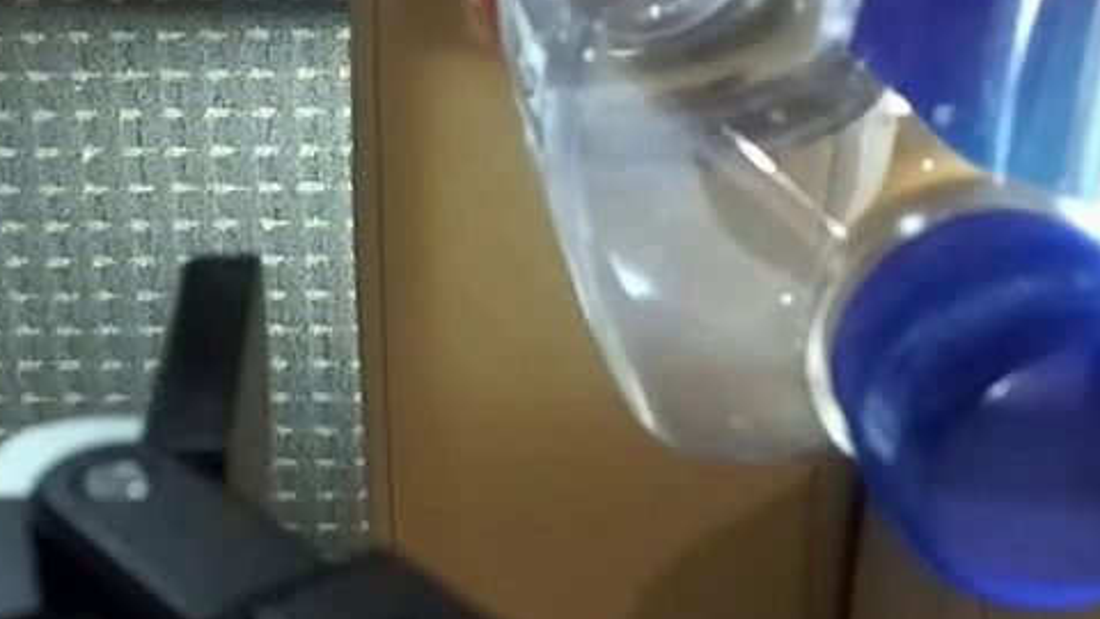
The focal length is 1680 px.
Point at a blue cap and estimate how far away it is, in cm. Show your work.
Location: (1032, 367)
Endpoints: (937, 569), (1089, 233)
Apparent size = √((1089 − 937)² + (569 − 233)²) = 369 px
Real size ≈ 3.7 cm
Depth = focal length × real size / apparent size = 1680 × 3.7 / 369 = 16.8 cm
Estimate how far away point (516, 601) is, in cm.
35.5
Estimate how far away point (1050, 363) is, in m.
0.159
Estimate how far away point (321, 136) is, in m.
1.031
